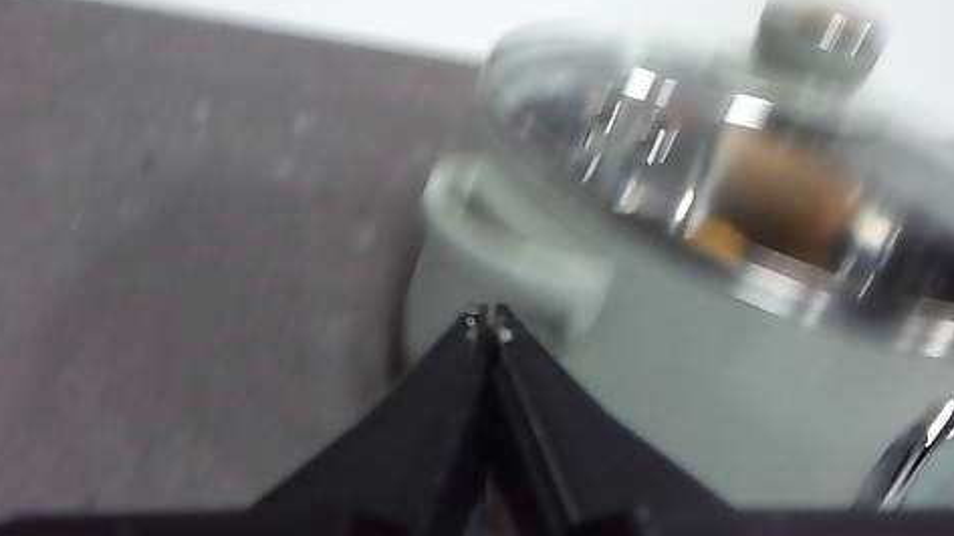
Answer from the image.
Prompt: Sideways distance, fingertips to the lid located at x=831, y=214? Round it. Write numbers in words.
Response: right by six inches

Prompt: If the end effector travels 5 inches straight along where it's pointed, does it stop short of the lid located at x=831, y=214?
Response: yes

